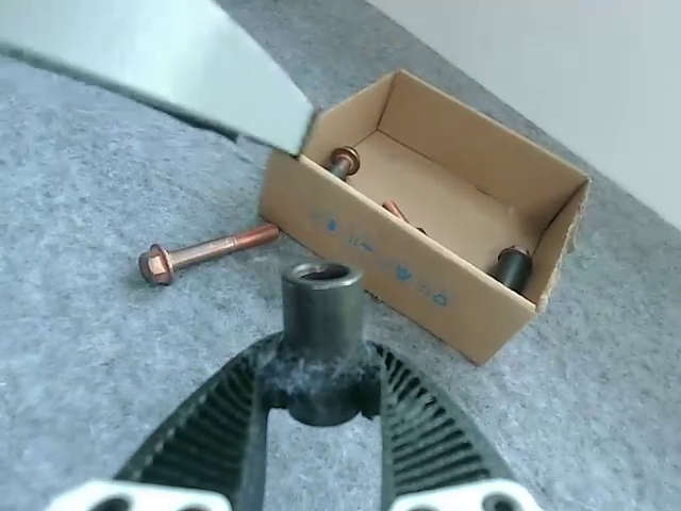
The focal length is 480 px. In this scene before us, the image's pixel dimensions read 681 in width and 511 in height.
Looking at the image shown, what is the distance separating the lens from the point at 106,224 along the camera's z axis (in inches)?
9.72

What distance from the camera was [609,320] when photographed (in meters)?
0.31

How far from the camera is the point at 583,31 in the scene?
1.381ft

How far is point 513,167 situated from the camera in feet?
1.10

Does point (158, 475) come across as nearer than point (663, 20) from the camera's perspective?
Yes

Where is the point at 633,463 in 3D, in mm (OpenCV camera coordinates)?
(140, 104, 240)

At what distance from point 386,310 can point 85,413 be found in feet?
0.48

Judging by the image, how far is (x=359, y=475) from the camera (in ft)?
0.65

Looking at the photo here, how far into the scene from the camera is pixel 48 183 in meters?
0.25

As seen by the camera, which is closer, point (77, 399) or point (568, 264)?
point (77, 399)

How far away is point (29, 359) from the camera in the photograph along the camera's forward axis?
7.55 inches

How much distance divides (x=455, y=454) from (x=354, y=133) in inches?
11.14

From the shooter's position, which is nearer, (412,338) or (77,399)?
(77,399)

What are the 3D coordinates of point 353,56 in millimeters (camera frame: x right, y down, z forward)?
(1, -192, 464)

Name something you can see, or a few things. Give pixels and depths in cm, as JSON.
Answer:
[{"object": "sleeve", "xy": [320, 309], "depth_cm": 10.3}]

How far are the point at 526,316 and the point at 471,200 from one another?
0.484ft

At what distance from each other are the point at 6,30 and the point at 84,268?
183 mm

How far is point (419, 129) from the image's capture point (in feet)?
1.17
